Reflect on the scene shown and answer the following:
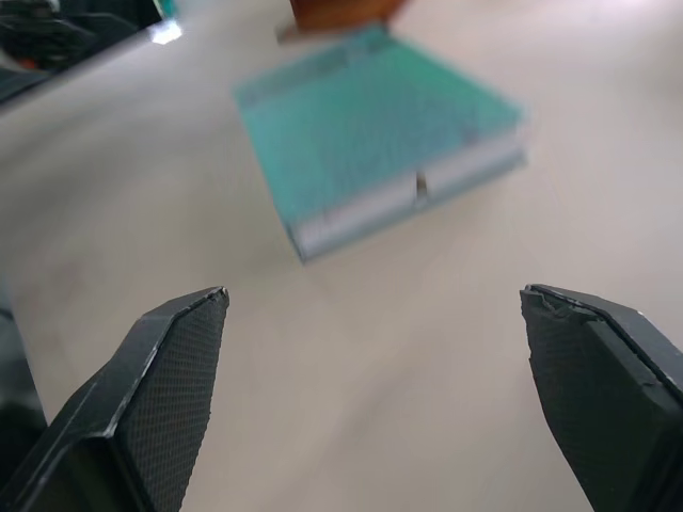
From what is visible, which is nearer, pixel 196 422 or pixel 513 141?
pixel 196 422

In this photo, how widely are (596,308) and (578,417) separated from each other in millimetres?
20

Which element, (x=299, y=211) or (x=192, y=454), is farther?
(x=299, y=211)

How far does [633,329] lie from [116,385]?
8.3 centimetres

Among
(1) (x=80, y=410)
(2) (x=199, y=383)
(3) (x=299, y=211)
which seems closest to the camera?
(1) (x=80, y=410)

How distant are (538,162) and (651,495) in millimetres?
228

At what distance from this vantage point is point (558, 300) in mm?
85

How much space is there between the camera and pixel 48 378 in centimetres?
26.1

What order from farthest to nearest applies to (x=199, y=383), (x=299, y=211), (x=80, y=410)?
(x=299, y=211) > (x=199, y=383) > (x=80, y=410)

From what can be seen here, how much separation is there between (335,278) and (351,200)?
0.047 m

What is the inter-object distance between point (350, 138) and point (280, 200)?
0.217 feet

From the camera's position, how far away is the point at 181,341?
7.4cm

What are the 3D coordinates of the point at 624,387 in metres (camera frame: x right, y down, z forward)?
(0.044, 0.020, 0.064)

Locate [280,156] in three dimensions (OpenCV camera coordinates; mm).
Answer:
(-38, -69, 290)

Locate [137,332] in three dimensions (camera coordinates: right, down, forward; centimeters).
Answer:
(-3.5, 1.4, 7.4)

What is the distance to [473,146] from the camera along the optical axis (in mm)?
241

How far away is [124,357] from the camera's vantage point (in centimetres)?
6.8

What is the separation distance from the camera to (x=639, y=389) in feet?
0.200

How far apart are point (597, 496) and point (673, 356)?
28mm

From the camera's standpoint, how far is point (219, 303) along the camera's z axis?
100 mm

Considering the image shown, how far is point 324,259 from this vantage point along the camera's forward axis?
262 mm

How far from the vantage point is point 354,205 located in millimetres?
246

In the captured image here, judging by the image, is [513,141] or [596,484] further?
[513,141]
